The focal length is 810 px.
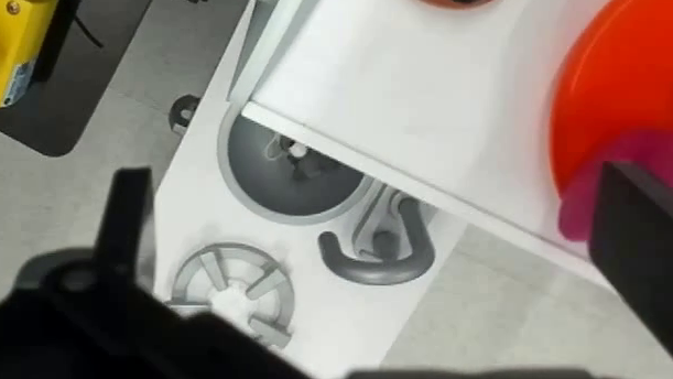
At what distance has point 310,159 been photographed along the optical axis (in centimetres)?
85.6

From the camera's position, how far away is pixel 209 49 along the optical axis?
1.224 metres

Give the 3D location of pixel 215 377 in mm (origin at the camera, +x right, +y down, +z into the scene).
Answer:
(-13, 20, 89)

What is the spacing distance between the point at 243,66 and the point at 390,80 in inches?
2.98

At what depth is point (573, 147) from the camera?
1.370 ft

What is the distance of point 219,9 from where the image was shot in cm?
120.1

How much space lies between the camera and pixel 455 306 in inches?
55.37

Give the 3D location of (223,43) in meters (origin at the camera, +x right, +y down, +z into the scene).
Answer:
(-0.176, -0.227, 1.230)

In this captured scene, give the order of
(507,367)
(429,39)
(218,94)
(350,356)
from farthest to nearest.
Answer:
(507,367) > (350,356) > (218,94) > (429,39)

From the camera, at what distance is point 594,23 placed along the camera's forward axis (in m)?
0.393

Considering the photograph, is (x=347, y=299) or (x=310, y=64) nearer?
(x=310, y=64)

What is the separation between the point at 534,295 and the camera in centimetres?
140.3

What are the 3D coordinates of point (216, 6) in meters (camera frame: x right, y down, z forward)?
(-0.182, -0.279, 1.198)

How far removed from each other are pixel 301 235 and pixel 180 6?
515 millimetres

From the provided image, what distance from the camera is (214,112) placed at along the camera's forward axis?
80.4cm

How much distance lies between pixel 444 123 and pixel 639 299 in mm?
268

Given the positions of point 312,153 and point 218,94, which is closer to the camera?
point 218,94

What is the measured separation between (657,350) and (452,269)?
1.215ft

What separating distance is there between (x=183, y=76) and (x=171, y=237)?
0.449 meters

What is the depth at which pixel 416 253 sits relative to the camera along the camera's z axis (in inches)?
28.57

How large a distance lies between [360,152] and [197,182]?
439 millimetres

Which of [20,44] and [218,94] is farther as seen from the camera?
[218,94]

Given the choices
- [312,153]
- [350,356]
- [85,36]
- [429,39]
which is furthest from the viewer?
[350,356]
